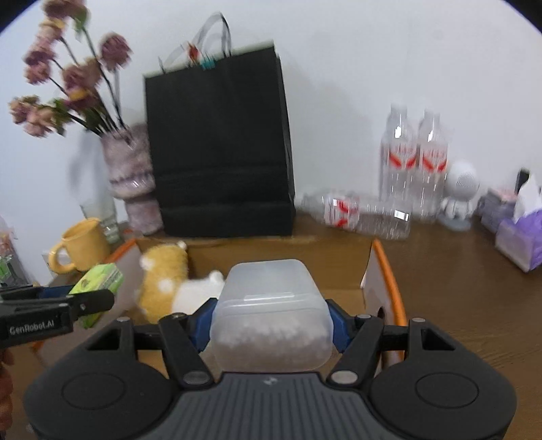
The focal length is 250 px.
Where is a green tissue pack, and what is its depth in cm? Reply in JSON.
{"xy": [108, 277], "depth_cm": 19.3}
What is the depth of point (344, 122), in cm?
42.9
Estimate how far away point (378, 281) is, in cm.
23.4
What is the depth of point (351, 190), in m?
0.496
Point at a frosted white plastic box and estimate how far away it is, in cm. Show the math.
Pixel: (271, 320)
Edge pixels: (213, 315), (330, 315)
Size in pixels = 330 − 213 = 117 px
True size ≈ 5.3 cm
Depth = focal length × true size ÷ size in pixels = 250 × 5.3 ÷ 117 = 11.3 cm
